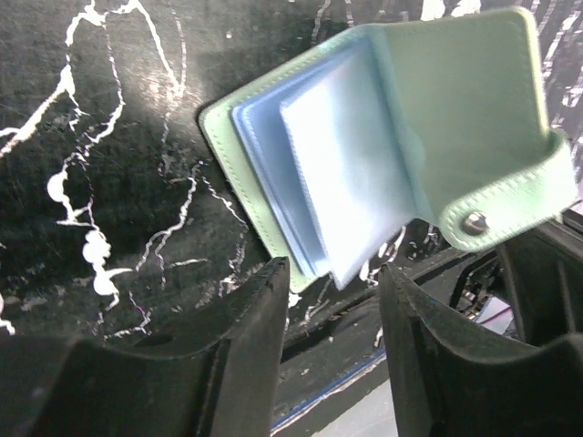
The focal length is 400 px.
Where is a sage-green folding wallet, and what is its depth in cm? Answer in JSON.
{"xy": [389, 132], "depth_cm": 18.0}
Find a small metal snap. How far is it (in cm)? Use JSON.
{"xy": [475, 228], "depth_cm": 13.3}
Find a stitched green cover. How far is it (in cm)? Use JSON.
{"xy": [483, 149], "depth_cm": 14.6}
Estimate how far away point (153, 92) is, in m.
0.126
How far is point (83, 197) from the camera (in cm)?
12.6
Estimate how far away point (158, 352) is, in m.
0.064
